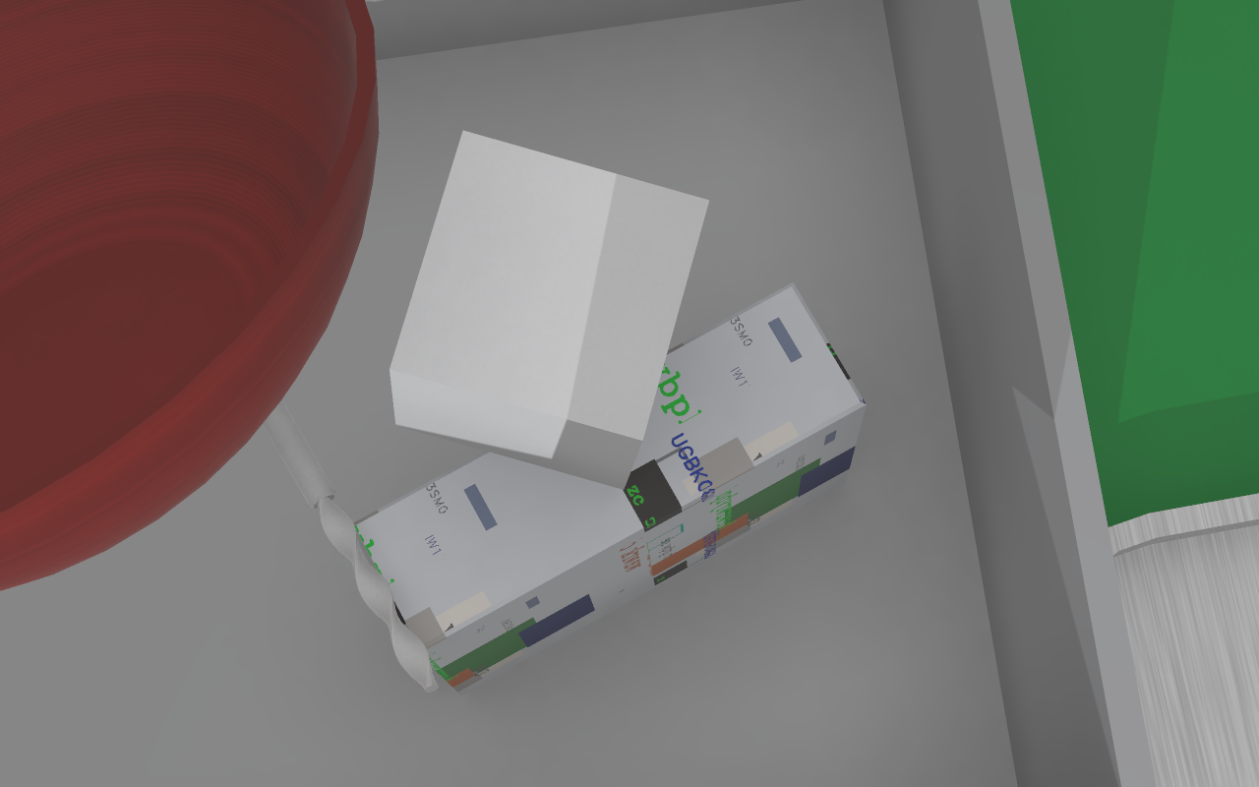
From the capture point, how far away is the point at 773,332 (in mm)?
418

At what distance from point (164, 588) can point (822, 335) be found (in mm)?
157

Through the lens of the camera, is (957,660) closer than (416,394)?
No

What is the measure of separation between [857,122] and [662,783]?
0.15 m

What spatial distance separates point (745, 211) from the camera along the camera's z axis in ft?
1.64

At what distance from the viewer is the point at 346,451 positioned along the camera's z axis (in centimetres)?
49.0

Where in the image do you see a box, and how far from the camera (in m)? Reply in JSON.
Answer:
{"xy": [603, 547], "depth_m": 0.410}

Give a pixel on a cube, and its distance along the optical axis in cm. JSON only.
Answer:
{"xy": [544, 310], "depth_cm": 37.5}

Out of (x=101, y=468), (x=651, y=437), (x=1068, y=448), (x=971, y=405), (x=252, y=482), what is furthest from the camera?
(x=252, y=482)

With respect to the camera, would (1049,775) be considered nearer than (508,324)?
No

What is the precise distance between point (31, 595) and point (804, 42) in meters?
0.20

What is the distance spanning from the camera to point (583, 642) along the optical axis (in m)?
0.48

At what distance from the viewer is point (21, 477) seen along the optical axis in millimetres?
378

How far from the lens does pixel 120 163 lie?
41.5cm

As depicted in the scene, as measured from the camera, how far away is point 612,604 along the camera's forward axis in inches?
18.51

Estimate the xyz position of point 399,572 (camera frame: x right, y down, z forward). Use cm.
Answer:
(-4.1, 3.2, 41.0)

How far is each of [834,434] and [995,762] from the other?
8.8 cm

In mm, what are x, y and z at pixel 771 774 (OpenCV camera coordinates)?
(29, 78, 470)

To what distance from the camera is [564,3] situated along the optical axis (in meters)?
0.49
